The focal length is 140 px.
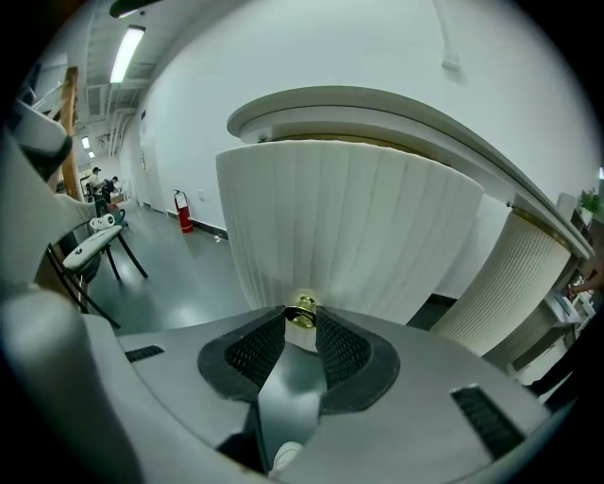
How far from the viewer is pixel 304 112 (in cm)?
10.9

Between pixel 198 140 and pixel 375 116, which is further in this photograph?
pixel 198 140

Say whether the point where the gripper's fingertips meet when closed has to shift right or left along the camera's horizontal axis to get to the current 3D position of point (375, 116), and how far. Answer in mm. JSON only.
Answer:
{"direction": "right", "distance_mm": 72}

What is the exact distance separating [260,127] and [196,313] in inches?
36.42

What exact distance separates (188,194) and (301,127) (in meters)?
1.767

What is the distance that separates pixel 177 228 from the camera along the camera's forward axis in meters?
1.501

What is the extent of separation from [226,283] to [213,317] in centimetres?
25.5

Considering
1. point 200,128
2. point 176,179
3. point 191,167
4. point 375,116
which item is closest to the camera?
point 375,116

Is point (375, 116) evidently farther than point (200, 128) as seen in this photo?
No

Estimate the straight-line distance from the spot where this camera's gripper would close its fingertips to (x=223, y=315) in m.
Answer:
0.790

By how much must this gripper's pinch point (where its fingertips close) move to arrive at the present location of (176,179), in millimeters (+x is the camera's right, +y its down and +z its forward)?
(-1481, -770, 1201)

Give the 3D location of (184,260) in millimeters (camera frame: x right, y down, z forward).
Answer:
(-998, 182, 1011)

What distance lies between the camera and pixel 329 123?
116 mm

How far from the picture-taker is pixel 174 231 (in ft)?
4.729

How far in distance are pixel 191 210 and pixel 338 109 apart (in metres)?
1.883

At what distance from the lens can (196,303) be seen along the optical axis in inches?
27.47

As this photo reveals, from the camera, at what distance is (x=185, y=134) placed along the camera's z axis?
0.963 metres

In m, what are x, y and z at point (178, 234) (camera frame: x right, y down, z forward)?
(-1.434, -0.049, 1.367)

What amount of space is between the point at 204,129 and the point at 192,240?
1069 millimetres

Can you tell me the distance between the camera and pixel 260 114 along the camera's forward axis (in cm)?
12.8

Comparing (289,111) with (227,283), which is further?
(227,283)

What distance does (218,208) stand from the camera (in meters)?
1.167

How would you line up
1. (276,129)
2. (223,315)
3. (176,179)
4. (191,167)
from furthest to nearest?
(176,179)
(191,167)
(223,315)
(276,129)

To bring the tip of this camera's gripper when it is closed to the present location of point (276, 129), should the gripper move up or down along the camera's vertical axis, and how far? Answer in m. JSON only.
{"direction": "up", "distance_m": 0.188}

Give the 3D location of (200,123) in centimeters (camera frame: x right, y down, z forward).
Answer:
(-84.4, -96.8, 84.3)

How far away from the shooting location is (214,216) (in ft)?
4.076

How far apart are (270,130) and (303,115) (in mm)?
66
